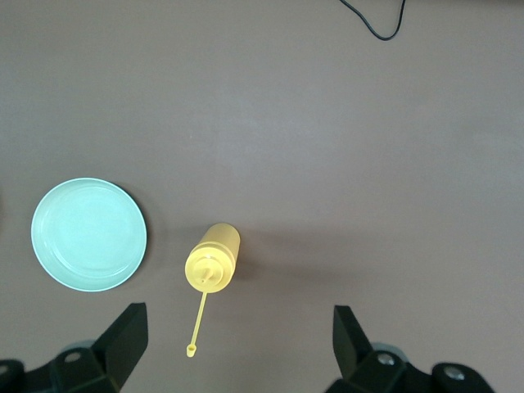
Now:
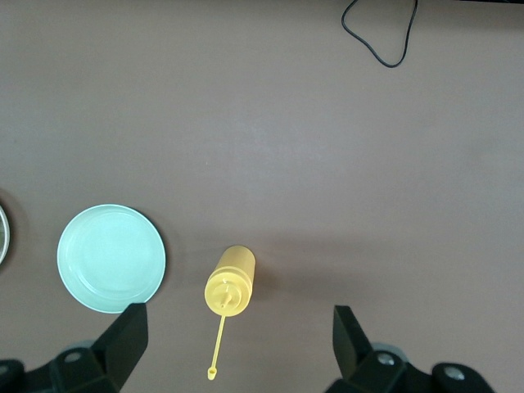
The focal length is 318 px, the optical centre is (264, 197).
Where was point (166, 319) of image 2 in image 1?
[147, 298]
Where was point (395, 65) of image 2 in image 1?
[389, 37]
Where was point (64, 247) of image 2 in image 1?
[39, 222]
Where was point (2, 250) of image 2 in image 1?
out of view
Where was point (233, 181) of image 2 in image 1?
[218, 156]
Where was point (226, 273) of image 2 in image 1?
[208, 247]
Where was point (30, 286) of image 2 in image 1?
[3, 263]
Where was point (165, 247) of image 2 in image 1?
[147, 224]
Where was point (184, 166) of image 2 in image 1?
[167, 139]
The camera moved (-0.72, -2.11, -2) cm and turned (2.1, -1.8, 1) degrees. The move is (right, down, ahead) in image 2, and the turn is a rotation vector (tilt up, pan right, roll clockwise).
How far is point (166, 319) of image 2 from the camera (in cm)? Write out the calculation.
Match in image 1: (147, 298)
Lens distortion: small
Corrected for the turn = (147, 298) rotated by (-2.1, 1.8, -1) degrees = (159, 312)
Shift in x = 159 - 166 = -7 px, too small to triangulate
Depth by eye ≈ 59.2 cm
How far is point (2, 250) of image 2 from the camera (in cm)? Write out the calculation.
Match in image 1: out of view, so can't triangulate
Depth by eye ≈ 58.7 cm
